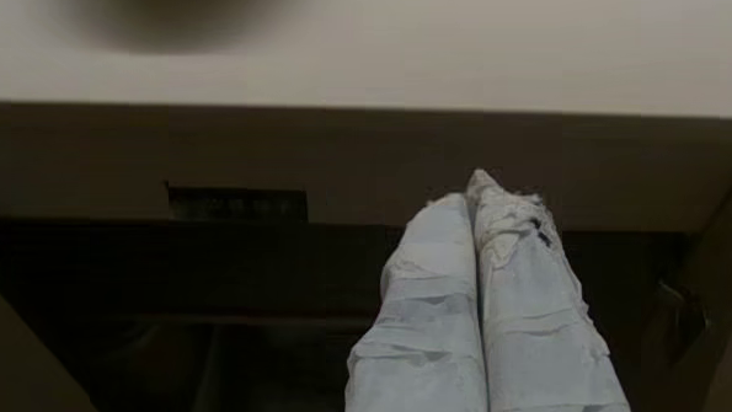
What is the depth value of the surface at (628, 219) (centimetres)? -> 38.7 centimetres
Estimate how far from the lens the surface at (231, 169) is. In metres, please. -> 0.364 metres
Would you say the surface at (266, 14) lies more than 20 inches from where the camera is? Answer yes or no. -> No
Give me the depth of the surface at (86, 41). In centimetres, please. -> 34.0 centimetres
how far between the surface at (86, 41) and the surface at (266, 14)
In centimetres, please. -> 7.5 centimetres
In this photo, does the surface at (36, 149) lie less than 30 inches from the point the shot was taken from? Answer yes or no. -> Yes
